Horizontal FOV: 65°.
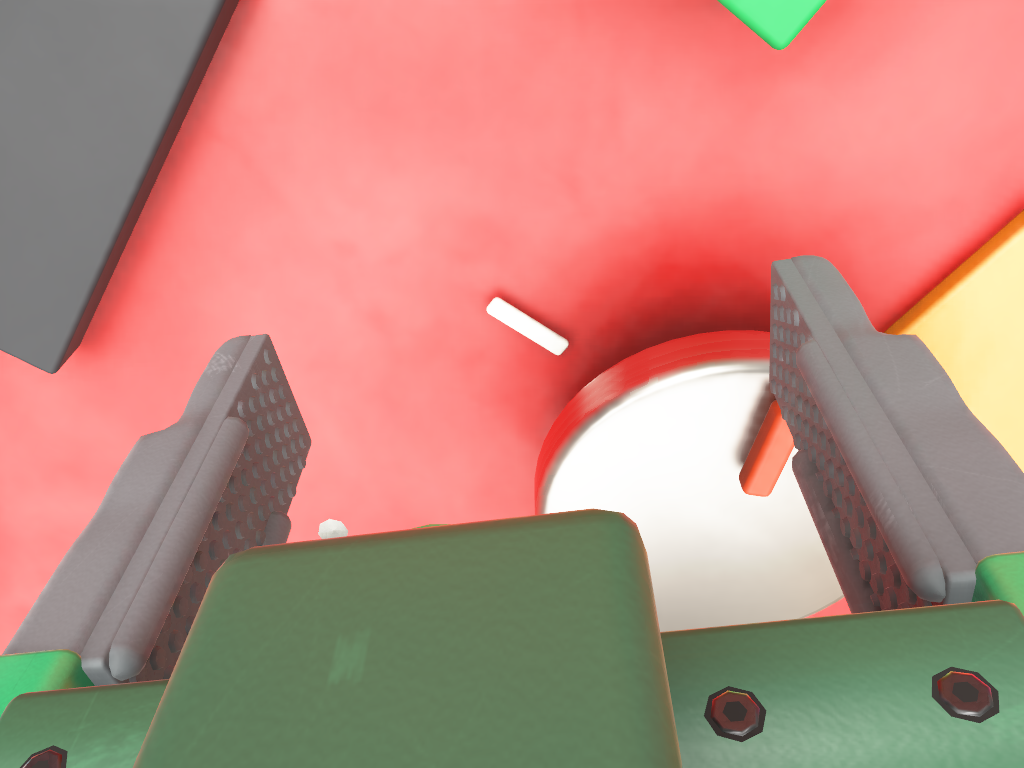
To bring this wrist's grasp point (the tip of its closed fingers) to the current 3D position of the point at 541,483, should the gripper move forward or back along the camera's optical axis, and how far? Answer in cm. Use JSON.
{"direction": "forward", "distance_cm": 6.9}

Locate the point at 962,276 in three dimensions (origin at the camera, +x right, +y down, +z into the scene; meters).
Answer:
(0.129, -0.031, 0.229)

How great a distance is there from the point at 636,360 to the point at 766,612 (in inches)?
3.91

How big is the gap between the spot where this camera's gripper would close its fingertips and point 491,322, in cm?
9.0

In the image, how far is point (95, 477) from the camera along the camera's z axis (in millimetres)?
286

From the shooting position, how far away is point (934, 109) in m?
0.208

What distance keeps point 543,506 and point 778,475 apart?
0.213 ft

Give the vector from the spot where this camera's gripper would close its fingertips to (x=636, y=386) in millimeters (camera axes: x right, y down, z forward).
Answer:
(30, 6, 49)

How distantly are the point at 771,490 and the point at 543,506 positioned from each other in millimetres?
63

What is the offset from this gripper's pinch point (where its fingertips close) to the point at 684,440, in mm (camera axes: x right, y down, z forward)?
(44, 20, 56)

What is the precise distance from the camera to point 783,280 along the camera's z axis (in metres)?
0.139

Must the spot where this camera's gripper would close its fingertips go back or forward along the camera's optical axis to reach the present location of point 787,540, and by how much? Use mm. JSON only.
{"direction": "forward", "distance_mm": 77}

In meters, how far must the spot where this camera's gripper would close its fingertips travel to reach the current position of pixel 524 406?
0.107

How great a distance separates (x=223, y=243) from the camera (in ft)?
0.763

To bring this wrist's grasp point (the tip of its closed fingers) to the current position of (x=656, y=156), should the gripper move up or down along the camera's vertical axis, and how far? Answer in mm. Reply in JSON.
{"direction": "up", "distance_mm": 56}

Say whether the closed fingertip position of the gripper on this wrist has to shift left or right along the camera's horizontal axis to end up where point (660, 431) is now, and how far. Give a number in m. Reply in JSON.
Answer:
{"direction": "right", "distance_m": 0.037}

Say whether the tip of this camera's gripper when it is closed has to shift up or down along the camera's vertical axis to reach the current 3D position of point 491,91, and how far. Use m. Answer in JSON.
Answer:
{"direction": "up", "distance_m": 0.070}

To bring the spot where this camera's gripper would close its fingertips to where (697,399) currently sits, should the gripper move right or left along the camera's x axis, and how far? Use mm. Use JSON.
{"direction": "right", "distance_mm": 46}

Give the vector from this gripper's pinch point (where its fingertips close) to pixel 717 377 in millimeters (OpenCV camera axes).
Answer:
(50, 3, 45)

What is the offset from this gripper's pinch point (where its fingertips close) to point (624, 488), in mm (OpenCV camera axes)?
(29, 34, 66)
